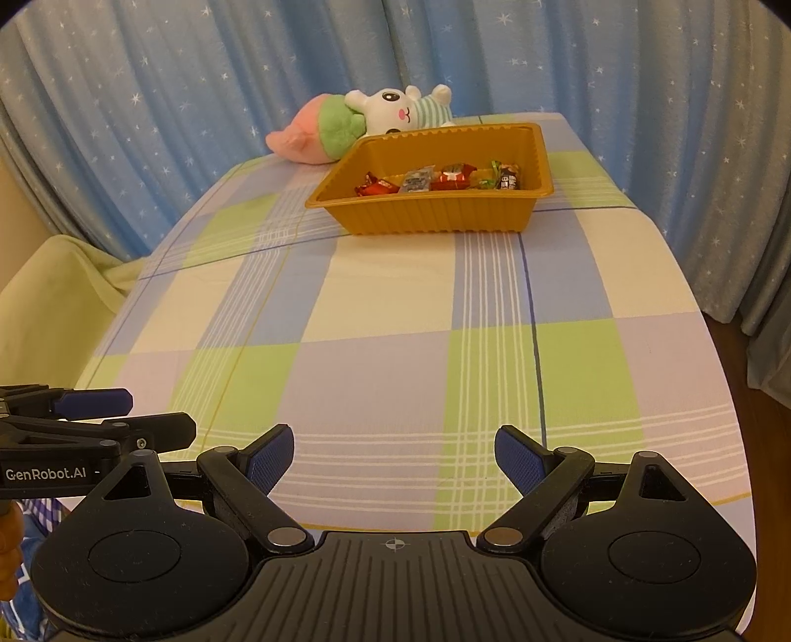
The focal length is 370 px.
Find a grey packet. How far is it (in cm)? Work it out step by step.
Location: (418, 178)
Edges: (402, 180), (434, 178)
Size in the image = √((434 - 402)² + (180 - 178)²) = 32 px
Physical size ≈ 4.2 cm
Distance = focal length × physical size / size in the image = 370 × 4.2 / 32 = 48.6 cm
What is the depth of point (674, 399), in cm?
22.5
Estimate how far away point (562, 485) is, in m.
0.074
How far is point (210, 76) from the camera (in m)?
0.666
